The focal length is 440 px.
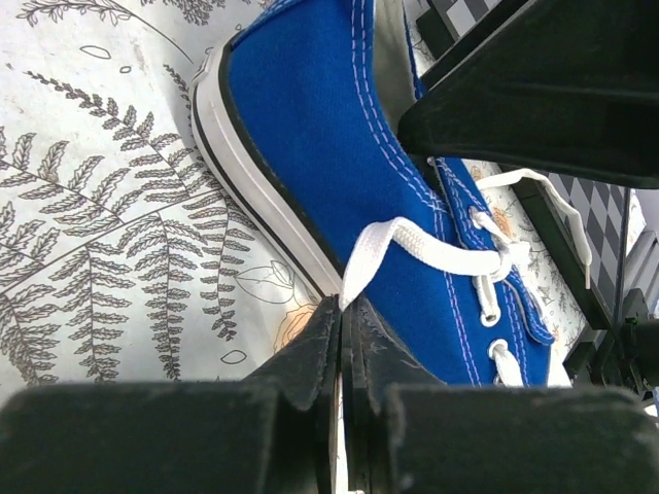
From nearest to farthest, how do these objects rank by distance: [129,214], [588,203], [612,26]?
[612,26] < [129,214] < [588,203]

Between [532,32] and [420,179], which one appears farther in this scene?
[420,179]

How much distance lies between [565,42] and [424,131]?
46 mm

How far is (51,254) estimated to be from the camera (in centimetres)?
12.5

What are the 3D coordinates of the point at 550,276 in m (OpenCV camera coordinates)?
(0.176, 0.023, 0.343)

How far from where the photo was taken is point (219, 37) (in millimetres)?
180

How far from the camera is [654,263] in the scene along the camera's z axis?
592mm

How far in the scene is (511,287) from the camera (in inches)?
7.02

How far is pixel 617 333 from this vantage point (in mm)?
378

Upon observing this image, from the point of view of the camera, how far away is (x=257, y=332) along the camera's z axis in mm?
161

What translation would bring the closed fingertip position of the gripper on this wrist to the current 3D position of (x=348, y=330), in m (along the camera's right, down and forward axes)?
(-0.001, 0.000, -0.040)

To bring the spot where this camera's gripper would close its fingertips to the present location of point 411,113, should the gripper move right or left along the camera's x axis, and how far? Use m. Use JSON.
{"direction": "right", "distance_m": 0.020}

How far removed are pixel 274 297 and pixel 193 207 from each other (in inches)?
1.74

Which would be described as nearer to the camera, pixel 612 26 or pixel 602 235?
pixel 612 26

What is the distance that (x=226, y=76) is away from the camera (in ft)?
0.491

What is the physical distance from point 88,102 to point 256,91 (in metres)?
0.052

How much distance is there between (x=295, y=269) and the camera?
6.81 inches

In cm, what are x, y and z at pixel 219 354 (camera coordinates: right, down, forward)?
(-3.6, 3.6, 14.9)

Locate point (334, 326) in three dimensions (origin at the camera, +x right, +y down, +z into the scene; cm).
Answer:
(0.1, 2.0, 11.2)

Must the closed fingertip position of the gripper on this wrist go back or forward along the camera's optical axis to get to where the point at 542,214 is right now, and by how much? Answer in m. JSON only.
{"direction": "forward", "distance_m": 0.180}

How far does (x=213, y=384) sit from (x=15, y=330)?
0.108 meters

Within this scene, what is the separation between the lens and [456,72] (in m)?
0.133

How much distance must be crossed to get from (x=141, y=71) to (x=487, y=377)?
0.170m

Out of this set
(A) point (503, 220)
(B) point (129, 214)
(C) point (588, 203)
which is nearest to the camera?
(B) point (129, 214)

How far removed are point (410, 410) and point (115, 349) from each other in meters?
0.120

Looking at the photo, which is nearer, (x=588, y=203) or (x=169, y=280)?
(x=169, y=280)

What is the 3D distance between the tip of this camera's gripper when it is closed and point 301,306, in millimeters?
32
